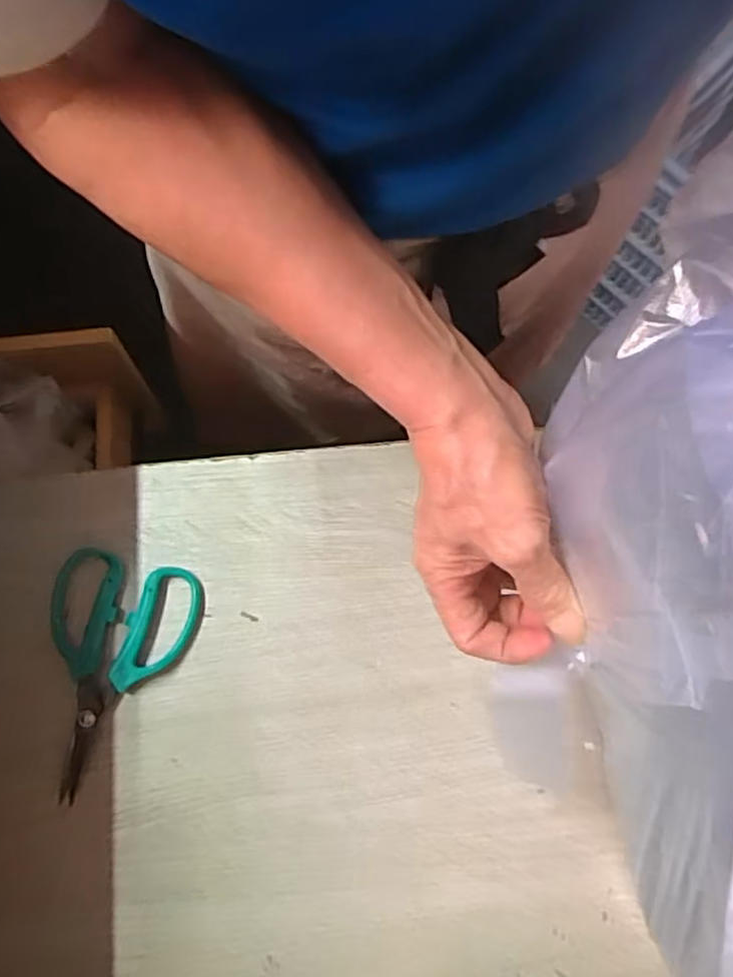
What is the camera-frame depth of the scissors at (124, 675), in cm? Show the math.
Edge pixels: (120, 558), (61, 803)
Real span across the view ≈ 16.5 cm
Span in the image = √((120 - 61)² + (803 - 558)²) = 252 px
Focal length ≈ 680 px
Depth = focal length · real span / span in the image = 680 · 16.5 / 252 = 44.5 cm
